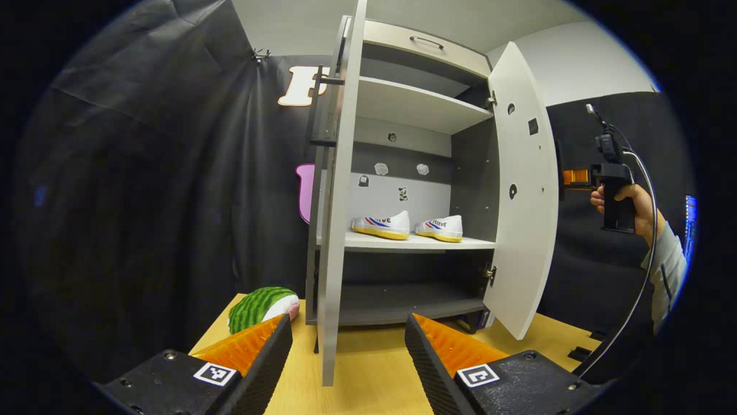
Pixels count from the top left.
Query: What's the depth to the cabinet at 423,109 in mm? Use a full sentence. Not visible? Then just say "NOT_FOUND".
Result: The estimated depth of the cabinet at 423,109 from the camera is 630 millimeters.
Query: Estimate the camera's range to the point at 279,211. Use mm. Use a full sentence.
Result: Seen from the camera, the point at 279,211 lies at a depth of 935 millimeters.
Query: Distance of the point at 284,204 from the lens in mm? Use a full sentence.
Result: Measured from the camera, the point at 284,204 is 940 millimeters away.
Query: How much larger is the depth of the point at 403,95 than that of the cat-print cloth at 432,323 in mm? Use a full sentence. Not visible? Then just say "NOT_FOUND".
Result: NOT_FOUND
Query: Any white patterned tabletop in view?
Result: Nope
